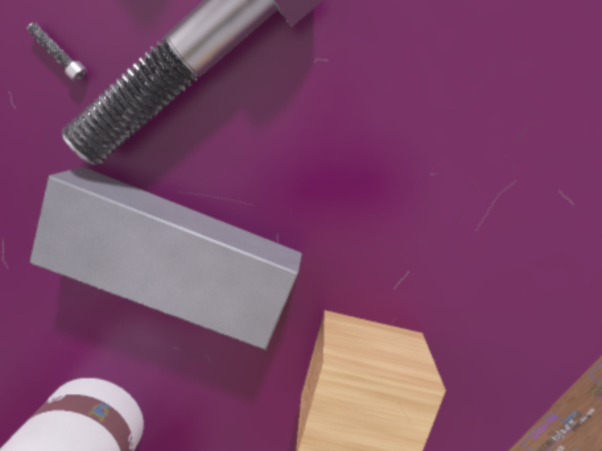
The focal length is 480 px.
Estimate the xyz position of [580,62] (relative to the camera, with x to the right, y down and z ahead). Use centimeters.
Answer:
(11.9, -6.8, 20.4)

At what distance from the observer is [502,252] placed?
225 mm

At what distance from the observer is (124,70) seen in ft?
0.710

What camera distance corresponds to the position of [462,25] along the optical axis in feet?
0.668

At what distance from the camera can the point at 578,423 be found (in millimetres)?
1278

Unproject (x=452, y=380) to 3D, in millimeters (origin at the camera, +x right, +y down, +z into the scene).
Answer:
(81, 83, 243)

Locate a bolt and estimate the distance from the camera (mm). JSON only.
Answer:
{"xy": [203, 36], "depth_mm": 187}

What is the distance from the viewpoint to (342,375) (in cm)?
18.8

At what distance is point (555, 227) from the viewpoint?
0.221 metres

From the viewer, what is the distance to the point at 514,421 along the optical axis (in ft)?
0.808

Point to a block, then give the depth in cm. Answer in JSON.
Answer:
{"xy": [367, 400], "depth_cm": 19.0}

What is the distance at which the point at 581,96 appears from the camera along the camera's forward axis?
0.678ft

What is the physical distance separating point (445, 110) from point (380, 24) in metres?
0.045
